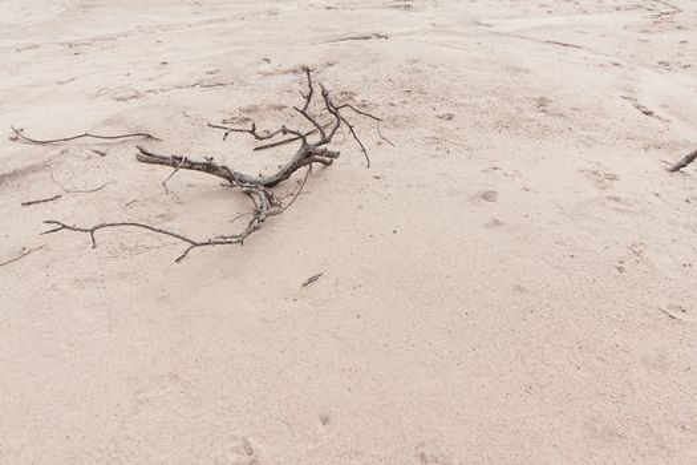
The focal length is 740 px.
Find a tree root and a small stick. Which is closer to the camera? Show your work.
Tree root: pixel (244, 180), depth ~ 276.4 cm
Small stick: pixel (76, 137), depth ~ 317.2 cm
Depths: 276.4 < 317.2
Answer: tree root
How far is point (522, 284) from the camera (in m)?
2.431
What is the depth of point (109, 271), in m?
2.500
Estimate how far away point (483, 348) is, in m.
2.254
